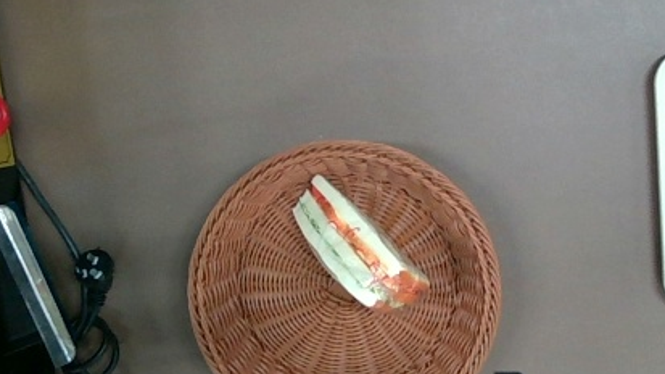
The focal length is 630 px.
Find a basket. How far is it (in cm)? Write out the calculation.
Pixel: (234, 328)
Endpoints: (206, 360), (482, 222)
Apparent size = sqrt((482 - 206)**2 + (360 - 222)**2) = 309 px
Real size ~ 29.3 cm
Distance from the camera = focal length * real size / apparent size = 630 * 29.3 / 309 = 59.7 cm
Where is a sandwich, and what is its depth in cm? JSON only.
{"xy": [358, 245], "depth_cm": 53.2}
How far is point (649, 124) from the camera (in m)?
0.619
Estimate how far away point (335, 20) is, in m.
0.607
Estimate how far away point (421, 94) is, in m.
0.616
